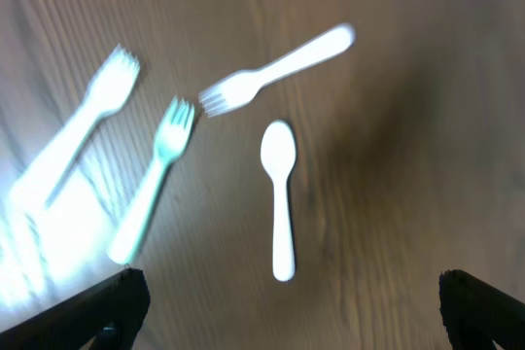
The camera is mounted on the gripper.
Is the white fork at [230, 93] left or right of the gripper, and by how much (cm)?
It's 5.5 cm to the left.
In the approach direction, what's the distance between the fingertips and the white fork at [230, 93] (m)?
It's 0.229 m.
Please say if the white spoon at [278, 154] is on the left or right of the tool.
It's left for the white spoon at [278, 154].
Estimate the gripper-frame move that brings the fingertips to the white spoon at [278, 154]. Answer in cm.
It's 1.1 cm to the left, 4.5 cm down and 21.6 cm forward in the gripper's frame.
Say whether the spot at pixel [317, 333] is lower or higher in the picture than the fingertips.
In the picture, the spot at pixel [317, 333] appears lower than the fingertips.
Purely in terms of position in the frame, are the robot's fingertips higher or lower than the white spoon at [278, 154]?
The robot's fingertips are lower in the frame.
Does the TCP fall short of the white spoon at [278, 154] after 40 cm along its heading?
Nope.
